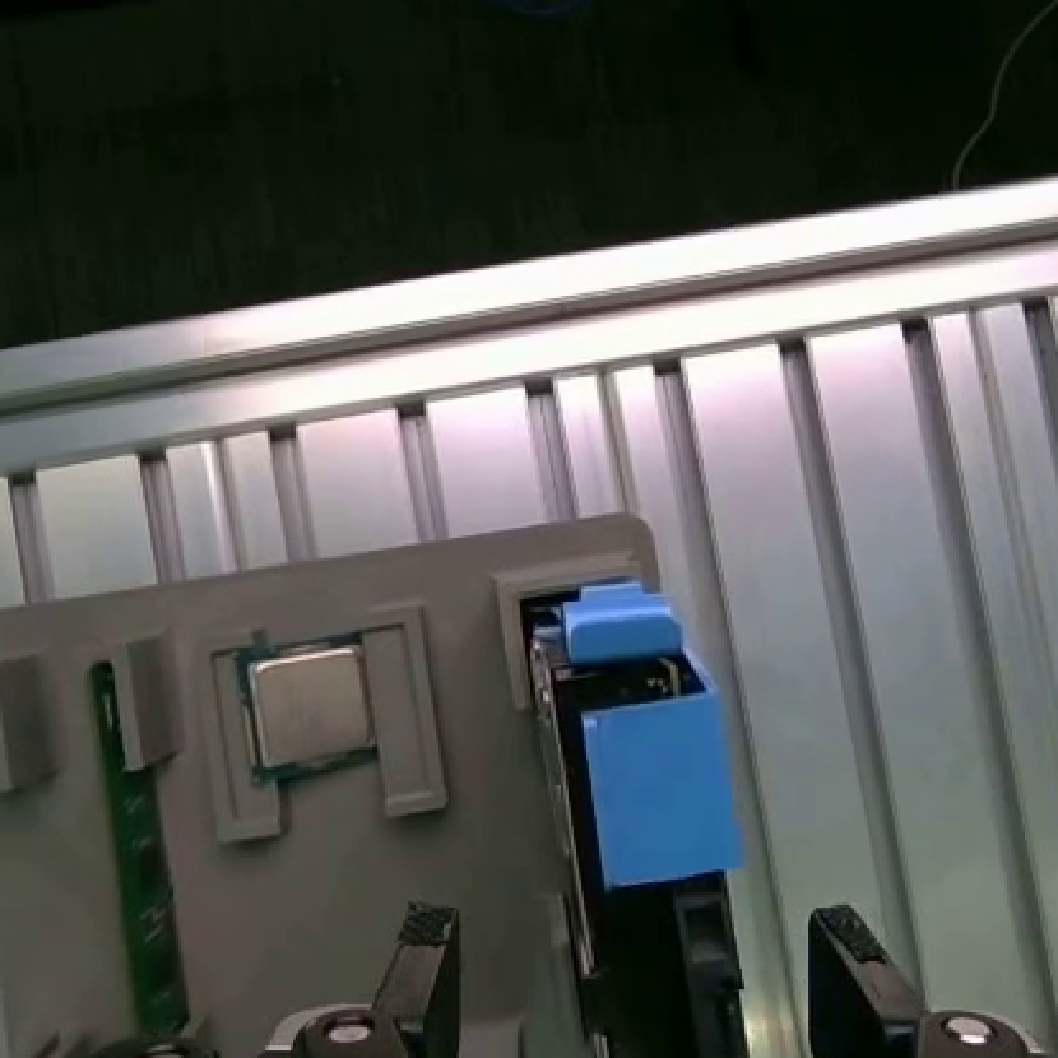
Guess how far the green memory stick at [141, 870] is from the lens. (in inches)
11
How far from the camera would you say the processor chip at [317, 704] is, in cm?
29
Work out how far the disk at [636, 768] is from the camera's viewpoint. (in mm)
147
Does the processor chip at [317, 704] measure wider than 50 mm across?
No.
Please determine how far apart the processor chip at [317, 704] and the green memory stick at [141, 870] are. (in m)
0.06
